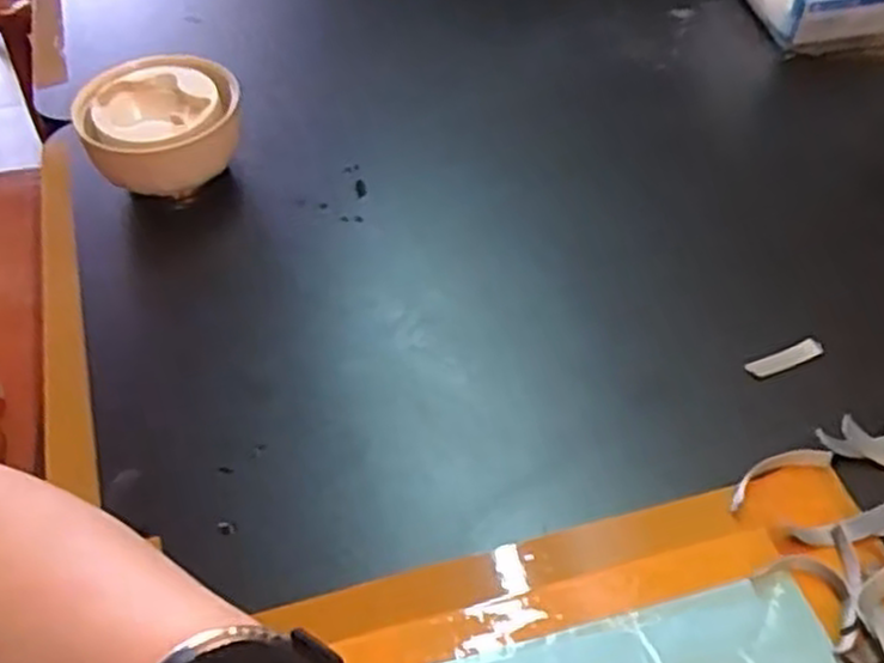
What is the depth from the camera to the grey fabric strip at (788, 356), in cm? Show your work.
Opposite edges: (749, 374), (821, 344)
Physical size across the view ≈ 3.7 cm
Apparent size = sqrt((821 - 749)^2 + (374 - 344)^2) = 78 px
Focal length ≈ 890 px
Distance = focal length * physical size / apparent size = 890 * 3.7 / 78 = 42.2 cm
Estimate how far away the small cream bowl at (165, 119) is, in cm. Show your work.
Opposite edges: (71, 121), (241, 121)
Physical size across the view ≈ 10.0 cm
Apparent size = 241 - 71 = 170 px
Distance = focal length * physical size / apparent size = 890 * 10.0 / 170 = 52.4 cm
